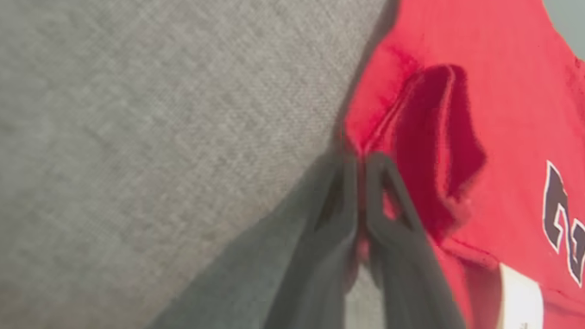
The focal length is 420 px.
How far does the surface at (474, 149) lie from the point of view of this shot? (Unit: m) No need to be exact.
0.12 metres.
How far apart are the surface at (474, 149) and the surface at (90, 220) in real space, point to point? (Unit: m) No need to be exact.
0.10 metres.
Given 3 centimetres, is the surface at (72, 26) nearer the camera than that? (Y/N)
N.
